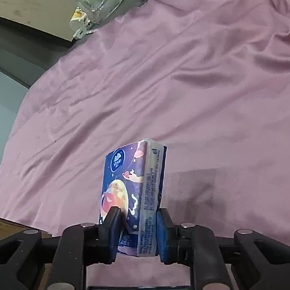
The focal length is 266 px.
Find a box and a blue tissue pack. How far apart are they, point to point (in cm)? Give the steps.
Box: at (3, 228), depth ≈ 23.6 cm
Blue tissue pack: at (133, 189), depth ≈ 14.0 cm
Offset in the image plane ≈ 14.7 cm
Depth offset = 23.6 − 14.0 = 9.6 cm
Straight-line distance = √(offset in the image plane² + depth offset²) = √(14.7² + 9.6²) = 17.6 cm
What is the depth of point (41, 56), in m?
0.779
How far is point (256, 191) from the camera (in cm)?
17.6
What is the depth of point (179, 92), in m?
0.267
